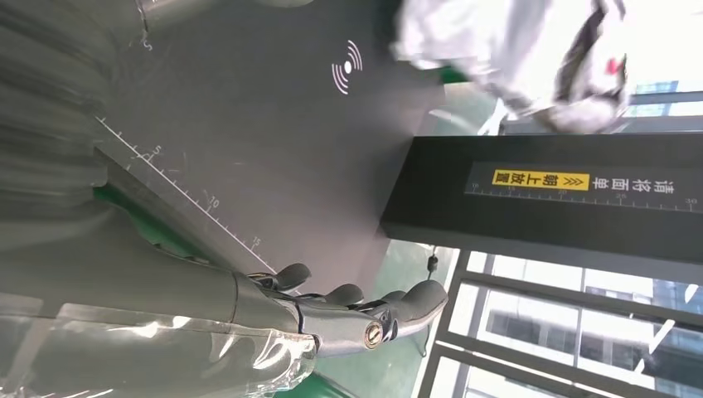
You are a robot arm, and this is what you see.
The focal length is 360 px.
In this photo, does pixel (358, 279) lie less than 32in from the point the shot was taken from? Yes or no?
yes
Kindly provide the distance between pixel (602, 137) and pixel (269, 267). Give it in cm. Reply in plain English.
The real-world distance between pixel (602, 137) and pixel (269, 267) is approximately 31.4cm.
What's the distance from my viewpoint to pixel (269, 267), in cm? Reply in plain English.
Pixel (269, 267) appears at a camera distance of 24.2cm.
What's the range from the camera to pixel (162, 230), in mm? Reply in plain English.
In camera coordinates, pixel (162, 230) has a depth of 180mm.
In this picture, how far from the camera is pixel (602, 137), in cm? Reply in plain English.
The distance between the lens and pixel (602, 137) is 32.3cm.
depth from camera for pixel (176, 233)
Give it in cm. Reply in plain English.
Pixel (176, 233) lies at roughly 18.6cm from the camera.
